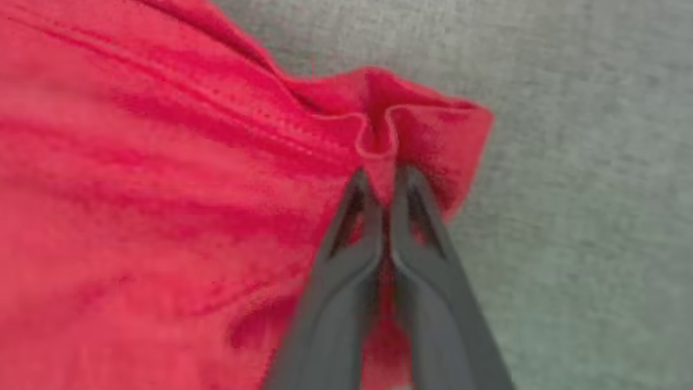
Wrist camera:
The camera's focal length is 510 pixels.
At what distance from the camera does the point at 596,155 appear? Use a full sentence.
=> The z-distance from the camera to the point at 596,155 is 11.4 cm.
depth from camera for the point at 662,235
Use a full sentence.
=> The point at 662,235 appears at a camera distance of 11.0 cm.
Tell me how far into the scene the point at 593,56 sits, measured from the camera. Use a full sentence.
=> The point at 593,56 is at a depth of 11.6 cm.
